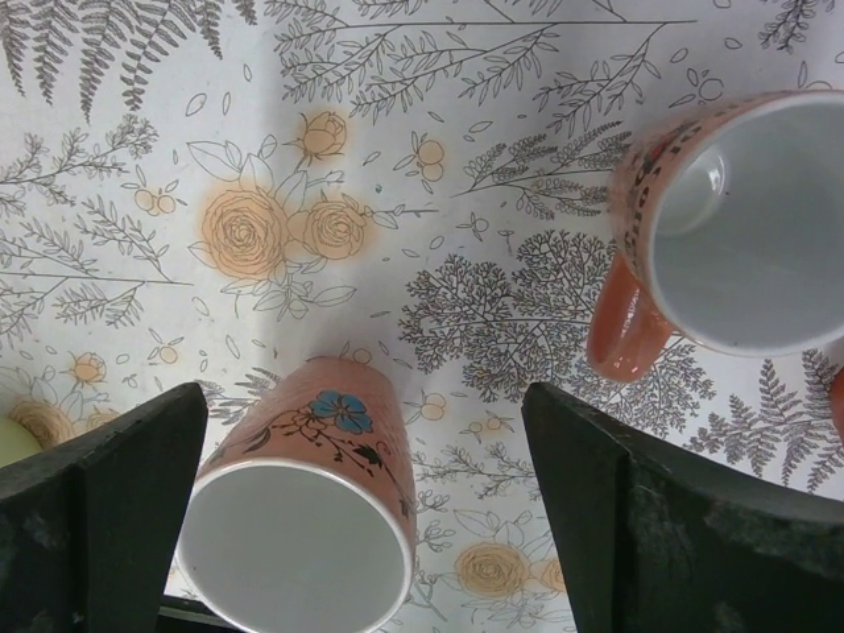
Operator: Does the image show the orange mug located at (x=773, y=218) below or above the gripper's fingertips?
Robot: Above.
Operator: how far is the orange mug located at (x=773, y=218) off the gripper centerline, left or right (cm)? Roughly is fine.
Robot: right 14
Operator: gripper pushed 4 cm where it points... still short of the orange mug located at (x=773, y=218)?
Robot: Yes.
